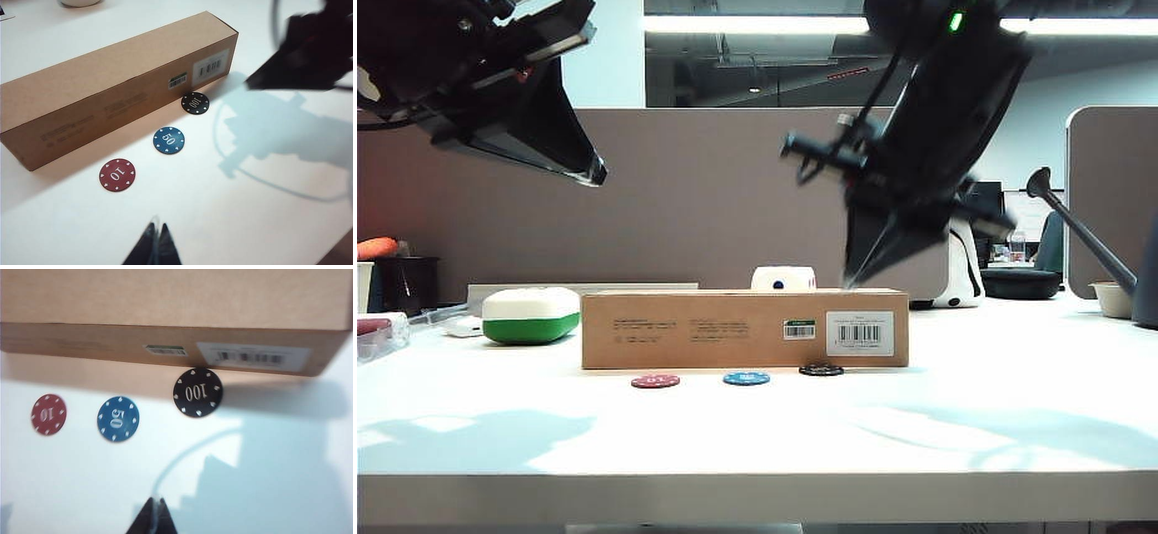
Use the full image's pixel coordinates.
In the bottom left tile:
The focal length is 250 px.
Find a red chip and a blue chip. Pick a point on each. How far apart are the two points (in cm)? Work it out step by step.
Red chip: at (48, 413), depth ≈ 22.9 cm
Blue chip: at (118, 418), depth ≈ 20.5 cm
Gap in the image plane ≈ 6.9 cm
Depth gap = 22.9 − 20.5 = 2.4 cm
Straight-line distance = √(gap in the image plane² + depth gap²) = √(6.9² + 2.4²) = 7.3 cm
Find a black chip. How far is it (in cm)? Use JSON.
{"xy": [197, 392], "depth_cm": 18.8}
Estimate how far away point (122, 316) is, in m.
0.137
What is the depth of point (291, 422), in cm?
16.6
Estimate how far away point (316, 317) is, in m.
0.105
